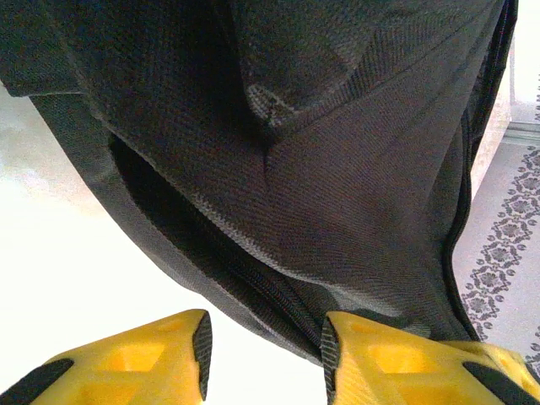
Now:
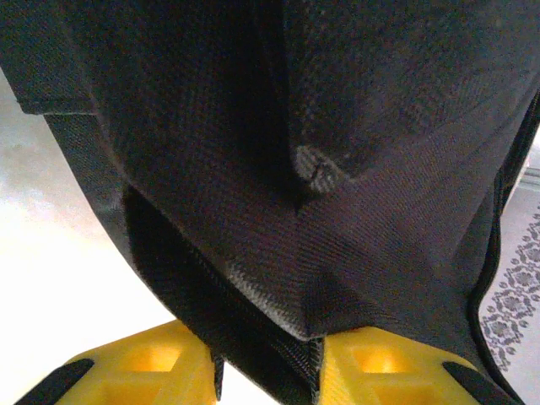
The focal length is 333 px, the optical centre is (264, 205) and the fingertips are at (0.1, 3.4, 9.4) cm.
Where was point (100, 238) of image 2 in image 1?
[96, 210]
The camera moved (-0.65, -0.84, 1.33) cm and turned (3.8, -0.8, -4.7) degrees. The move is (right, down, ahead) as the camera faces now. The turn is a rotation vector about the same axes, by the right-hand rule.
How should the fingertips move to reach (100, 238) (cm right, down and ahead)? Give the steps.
Match in image 1: (96, 210)
Lens distortion: small
Corrected for the turn = (96, 210) rotated by (-3.8, 0.8, 4.7) degrees = (101, 218)
Parallax in y = 218 - 238 = -20 px
Pixels from centre = 218 - 205 = 13 px
Depth = (focal length * move down - pixels from centre * move ahead) / parallax = (333 * (-0.84) - 13 * 1.33) / (-20) = (-279.72 - 17.29) / (-20) = -297.01 / (-20) = 14.9 cm
Right of the camera = (x - centre x) * depth / focal length = (100 - 264) * 14.9 / 333 = -7.3 cm
Down from the camera = (y - centre y) * depth / focal length = (238 - 205) * 14.9 / 333 = 1.5 cm
Offset = (right, down, depth) - fingertips = (-7.3, 1.5, 14.9) - (0.1, 3.4, 9.4) = (-7.4, -1.9, 5.5) cm
Between the fingers? no
